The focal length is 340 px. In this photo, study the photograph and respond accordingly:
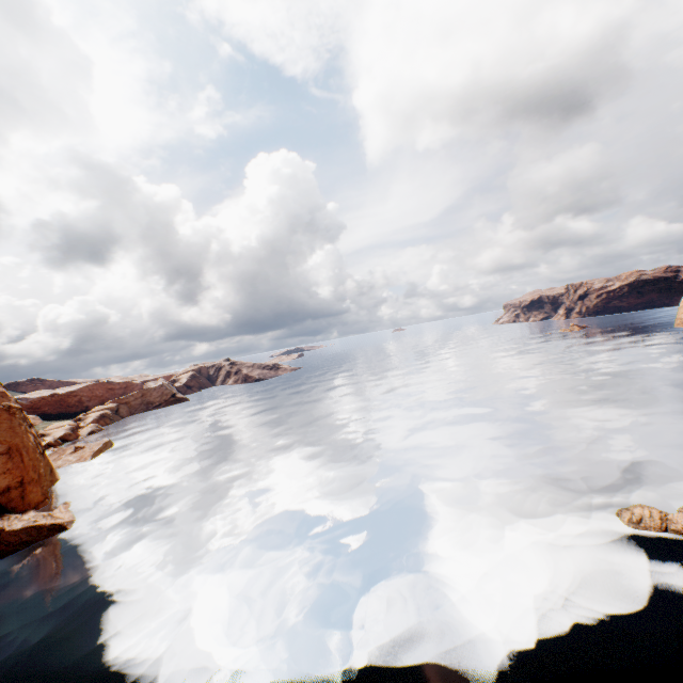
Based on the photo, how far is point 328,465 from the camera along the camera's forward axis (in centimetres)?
3722

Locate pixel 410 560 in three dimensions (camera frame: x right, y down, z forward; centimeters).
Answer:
(413, 1316, 2050)

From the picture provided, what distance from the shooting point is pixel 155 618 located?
1970cm

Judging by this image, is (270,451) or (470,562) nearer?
(470,562)

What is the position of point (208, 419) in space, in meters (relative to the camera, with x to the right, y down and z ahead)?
(-29.18, 17.23, 75.00)

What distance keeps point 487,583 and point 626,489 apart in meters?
13.4

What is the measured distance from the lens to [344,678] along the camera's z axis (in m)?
14.3

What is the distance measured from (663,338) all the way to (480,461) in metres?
68.2

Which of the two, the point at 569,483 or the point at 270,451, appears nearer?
the point at 569,483

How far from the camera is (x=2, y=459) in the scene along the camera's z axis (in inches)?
1500

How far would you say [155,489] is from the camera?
39.7 metres

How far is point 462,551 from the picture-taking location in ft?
67.3

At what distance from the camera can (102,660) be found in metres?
17.5

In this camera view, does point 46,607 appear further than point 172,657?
Yes

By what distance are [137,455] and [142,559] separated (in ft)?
118

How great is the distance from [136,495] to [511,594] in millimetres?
38961

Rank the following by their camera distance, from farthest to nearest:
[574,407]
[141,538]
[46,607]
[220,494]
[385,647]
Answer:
[574,407]
[220,494]
[141,538]
[46,607]
[385,647]

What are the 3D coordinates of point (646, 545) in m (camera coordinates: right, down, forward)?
(16.35, 10.97, 18.33)

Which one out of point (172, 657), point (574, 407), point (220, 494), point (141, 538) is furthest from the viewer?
point (574, 407)

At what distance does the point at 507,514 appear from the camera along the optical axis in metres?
23.1

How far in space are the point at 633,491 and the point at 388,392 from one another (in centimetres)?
4699

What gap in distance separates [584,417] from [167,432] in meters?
71.0

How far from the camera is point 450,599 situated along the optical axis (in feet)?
56.7
